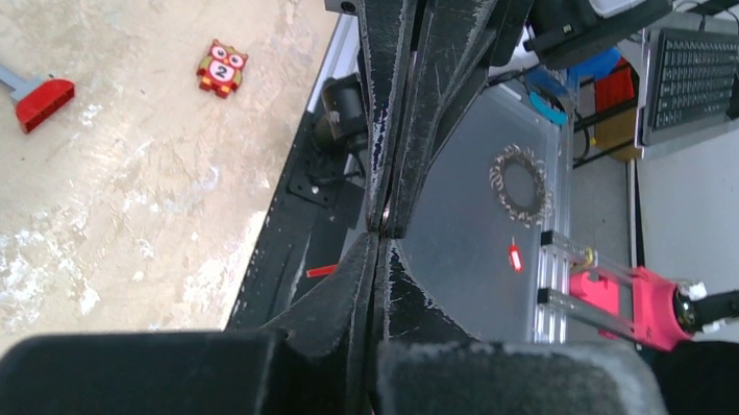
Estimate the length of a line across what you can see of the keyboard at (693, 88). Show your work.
Physical size ≈ 12.7 cm
Edge pixels: (691, 121), (698, 32)
Apparent size = sqrt((698 - 691)^2 + (121 - 32)^2) = 89 px
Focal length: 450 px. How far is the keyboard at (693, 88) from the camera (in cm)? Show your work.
Distance from the camera = focal length * physical size / apparent size = 450 * 12.7 / 89 = 64.2 cm
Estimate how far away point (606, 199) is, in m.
2.608
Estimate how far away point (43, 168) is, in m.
0.464
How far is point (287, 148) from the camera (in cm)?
63.0
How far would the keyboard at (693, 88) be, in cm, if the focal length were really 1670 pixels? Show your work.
Distance from the camera = focal length * physical size / apparent size = 1670 * 12.7 / 89 = 238.3 cm
